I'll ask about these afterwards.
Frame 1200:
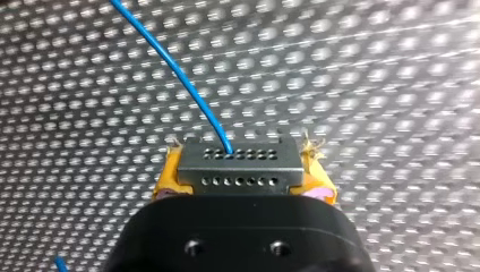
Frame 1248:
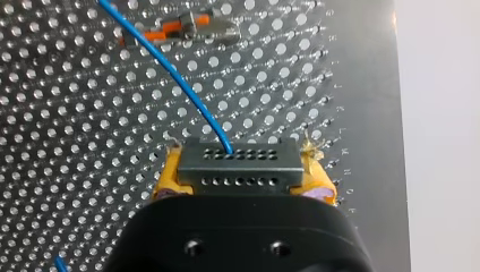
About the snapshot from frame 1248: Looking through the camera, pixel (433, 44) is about 12.4 inches away.
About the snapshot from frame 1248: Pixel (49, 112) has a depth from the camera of 13.8 inches.
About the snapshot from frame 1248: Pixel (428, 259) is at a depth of 14.8 inches.
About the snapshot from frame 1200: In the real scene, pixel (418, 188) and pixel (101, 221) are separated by 13.3 inches, point to point.
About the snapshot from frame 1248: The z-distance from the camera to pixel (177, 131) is 13.8 inches.
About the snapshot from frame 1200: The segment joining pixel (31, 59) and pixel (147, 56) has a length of 5.3 inches.
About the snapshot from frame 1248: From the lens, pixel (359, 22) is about 12.0 inches away.
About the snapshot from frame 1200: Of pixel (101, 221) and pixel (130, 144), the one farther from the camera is pixel (101, 221).
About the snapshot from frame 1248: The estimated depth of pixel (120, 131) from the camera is 13.7 inches.
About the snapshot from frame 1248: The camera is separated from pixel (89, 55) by 12.8 inches.
